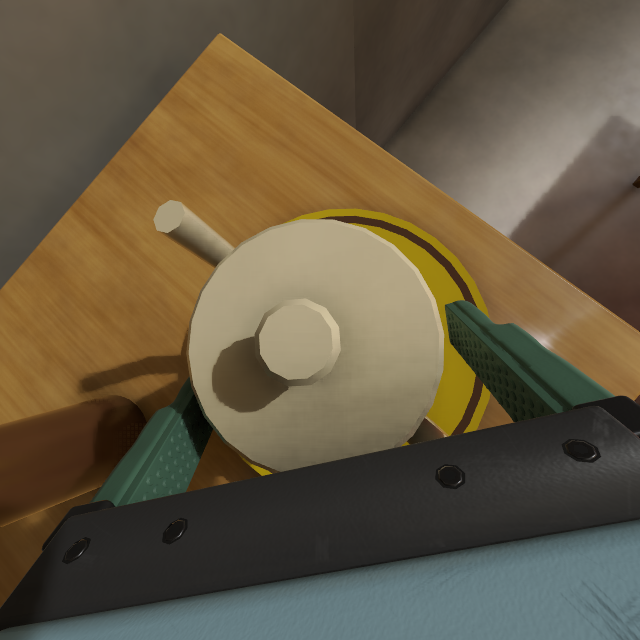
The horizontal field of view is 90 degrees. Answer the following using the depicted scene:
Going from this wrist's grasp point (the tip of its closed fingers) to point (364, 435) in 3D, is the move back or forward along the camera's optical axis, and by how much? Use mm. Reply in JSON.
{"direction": "back", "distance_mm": 52}

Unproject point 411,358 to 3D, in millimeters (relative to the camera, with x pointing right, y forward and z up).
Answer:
(29, 100, -12)

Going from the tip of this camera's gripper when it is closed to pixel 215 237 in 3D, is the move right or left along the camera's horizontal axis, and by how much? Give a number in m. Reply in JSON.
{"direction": "left", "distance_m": 0.056}

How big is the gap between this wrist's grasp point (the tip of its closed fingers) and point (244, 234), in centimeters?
22.0

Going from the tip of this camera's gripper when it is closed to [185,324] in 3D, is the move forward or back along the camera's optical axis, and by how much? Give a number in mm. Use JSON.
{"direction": "forward", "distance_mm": 174}

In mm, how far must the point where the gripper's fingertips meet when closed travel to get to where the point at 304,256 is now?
58

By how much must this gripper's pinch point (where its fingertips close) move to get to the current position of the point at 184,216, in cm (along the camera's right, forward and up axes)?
(-6.2, -1.6, 6.0)

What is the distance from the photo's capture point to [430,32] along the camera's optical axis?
86.6cm

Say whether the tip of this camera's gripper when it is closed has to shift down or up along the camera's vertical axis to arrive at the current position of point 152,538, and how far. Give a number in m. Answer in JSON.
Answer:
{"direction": "down", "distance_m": 0.024}

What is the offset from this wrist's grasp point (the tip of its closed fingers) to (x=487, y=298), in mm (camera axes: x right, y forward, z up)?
(149, 140, 35)

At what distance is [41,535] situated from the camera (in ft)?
1.056

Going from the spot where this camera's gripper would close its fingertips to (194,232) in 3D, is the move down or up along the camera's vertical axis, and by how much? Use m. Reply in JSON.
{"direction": "up", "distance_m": 0.055}

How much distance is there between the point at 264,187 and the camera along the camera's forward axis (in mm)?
330

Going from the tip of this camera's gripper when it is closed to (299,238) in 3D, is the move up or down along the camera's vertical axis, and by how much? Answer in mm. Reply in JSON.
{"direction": "up", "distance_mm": 44}

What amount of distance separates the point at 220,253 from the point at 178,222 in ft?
0.100

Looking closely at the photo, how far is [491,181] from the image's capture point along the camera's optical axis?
109.5 centimetres

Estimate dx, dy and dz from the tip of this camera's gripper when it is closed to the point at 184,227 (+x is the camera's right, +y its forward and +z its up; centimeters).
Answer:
(-6.3, -1.4, 5.6)

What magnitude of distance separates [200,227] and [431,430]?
132mm

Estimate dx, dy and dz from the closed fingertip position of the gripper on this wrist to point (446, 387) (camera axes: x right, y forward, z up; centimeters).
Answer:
(9.6, 10.2, -3.8)

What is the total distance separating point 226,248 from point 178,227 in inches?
1.31
